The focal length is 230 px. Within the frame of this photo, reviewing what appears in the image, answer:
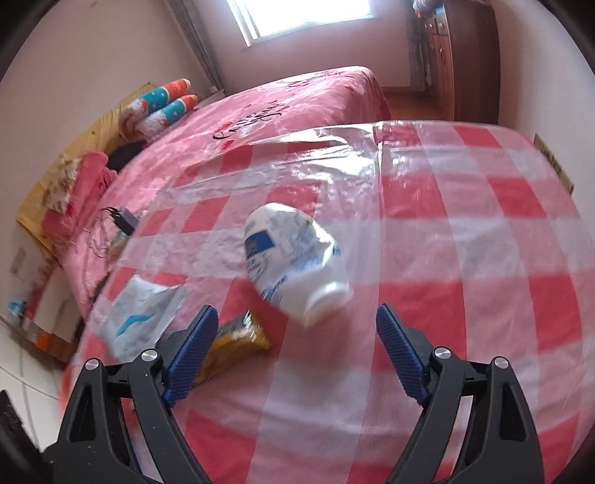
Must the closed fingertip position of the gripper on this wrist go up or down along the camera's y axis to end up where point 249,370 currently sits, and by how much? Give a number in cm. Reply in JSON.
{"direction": "down", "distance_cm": 4.3}

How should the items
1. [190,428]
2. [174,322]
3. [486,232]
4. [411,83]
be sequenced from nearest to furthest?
1. [190,428]
2. [486,232]
3. [174,322]
4. [411,83]

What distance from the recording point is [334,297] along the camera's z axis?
129 mm

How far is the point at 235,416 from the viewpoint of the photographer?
0.368 feet

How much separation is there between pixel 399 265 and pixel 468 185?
0.366ft

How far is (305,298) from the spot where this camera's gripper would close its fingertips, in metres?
0.008

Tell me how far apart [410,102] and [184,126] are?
1846 mm

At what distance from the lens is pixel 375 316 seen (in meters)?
0.129

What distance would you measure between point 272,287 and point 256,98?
4.108ft

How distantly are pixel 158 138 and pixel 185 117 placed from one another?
14.11 inches

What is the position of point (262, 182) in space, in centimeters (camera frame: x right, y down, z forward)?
(-4.3, -7.6, 25.9)

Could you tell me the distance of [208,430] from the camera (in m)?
0.108

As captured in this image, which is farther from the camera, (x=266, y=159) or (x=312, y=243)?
(x=266, y=159)

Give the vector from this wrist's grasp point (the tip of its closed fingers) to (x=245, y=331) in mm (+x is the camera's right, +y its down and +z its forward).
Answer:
(-35, 16, 6)

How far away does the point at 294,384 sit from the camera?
11.8 cm

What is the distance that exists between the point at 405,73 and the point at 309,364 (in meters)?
2.487

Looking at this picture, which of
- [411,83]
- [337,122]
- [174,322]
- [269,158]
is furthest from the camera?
[411,83]

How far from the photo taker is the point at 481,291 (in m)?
0.111

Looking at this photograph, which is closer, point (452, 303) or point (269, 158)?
point (452, 303)

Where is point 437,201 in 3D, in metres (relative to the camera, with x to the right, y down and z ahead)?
(0.115, -0.038, 0.164)

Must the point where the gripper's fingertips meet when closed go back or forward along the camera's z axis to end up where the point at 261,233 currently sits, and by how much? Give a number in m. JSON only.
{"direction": "forward", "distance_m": 0.033}

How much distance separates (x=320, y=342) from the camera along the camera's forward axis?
13.0 centimetres

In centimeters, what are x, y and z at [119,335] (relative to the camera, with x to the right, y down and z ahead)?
(-15.5, 7.6, 14.0)

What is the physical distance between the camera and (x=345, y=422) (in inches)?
3.75

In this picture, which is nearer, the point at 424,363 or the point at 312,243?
the point at 424,363

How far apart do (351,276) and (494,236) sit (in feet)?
0.387

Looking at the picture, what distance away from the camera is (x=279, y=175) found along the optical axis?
256 millimetres
